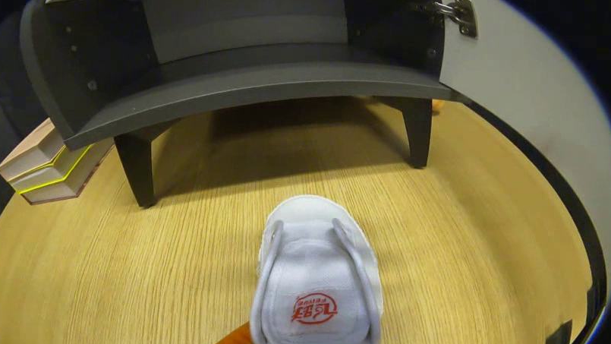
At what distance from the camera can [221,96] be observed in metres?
0.166

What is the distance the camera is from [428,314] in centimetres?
13.6

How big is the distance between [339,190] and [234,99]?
0.453 ft

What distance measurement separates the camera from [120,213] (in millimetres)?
226

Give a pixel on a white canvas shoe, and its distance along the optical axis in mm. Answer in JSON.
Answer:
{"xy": [316, 284], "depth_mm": 119}

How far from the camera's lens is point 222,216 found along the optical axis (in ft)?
0.718

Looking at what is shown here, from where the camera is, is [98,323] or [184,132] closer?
[98,323]

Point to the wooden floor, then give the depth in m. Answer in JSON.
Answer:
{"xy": [89, 272], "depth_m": 0.156}

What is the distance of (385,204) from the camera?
0.227 meters

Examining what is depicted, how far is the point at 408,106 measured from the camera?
0.818ft

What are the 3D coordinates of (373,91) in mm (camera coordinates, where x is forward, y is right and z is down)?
(190, 57, -77)

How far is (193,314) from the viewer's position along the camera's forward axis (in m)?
0.137

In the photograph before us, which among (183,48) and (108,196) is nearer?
(108,196)

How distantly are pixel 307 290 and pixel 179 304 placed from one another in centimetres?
10.7

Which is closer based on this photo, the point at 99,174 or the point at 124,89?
the point at 124,89

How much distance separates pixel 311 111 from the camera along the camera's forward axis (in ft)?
1.329

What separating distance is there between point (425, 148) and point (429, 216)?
93mm

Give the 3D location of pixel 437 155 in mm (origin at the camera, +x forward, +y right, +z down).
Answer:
(303, 178, -35)

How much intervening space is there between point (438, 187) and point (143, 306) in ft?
1.032
